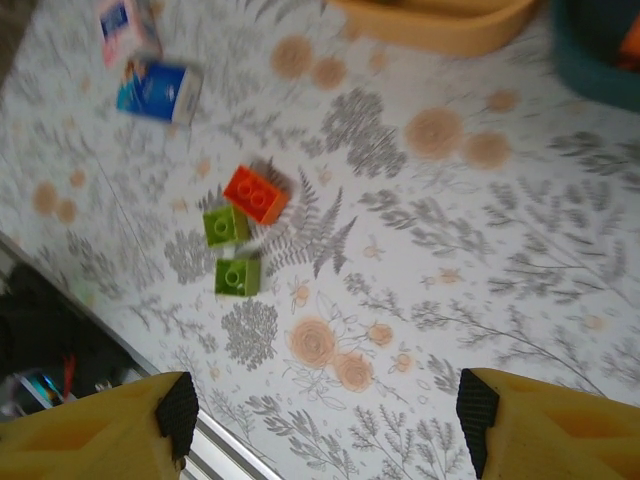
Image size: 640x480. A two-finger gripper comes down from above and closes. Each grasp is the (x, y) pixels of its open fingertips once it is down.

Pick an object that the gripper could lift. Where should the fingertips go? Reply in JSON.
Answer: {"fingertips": [[226, 181], [279, 238]]}

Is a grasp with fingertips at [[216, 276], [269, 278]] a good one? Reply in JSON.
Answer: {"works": true}

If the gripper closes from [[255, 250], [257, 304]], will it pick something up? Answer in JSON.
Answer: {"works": true}

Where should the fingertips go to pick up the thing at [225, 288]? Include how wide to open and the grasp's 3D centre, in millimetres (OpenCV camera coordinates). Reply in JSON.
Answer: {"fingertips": [[210, 287], [275, 258]], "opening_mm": 71, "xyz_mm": [-72, 30, 346]}

